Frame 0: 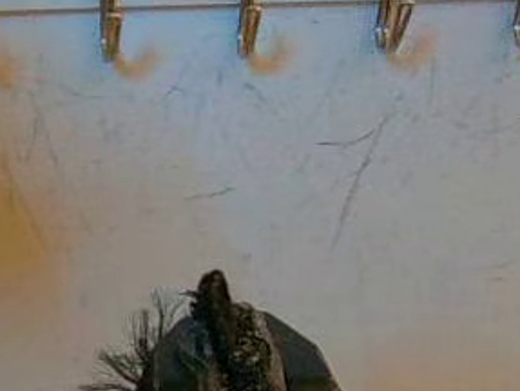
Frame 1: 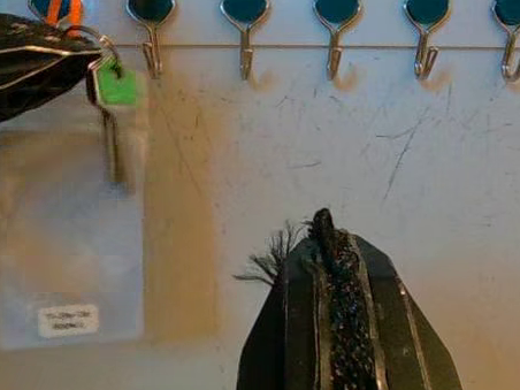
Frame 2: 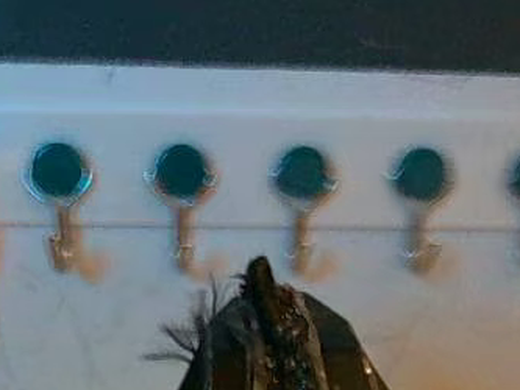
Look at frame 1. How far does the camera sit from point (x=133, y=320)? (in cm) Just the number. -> 21.7
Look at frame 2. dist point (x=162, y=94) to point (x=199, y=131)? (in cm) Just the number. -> 1.7
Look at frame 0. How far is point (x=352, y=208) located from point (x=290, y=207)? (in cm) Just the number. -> 1.9
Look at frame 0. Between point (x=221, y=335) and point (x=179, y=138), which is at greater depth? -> point (x=179, y=138)
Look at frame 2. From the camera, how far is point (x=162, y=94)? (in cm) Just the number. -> 20.8
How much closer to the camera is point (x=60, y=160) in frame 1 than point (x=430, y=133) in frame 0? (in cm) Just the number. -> 3.1
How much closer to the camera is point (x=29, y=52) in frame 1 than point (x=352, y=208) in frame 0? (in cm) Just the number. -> 10.1
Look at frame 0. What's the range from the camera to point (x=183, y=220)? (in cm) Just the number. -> 22.2
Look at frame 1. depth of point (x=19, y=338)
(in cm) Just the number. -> 20.5
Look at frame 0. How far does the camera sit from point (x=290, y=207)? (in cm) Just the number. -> 22.9
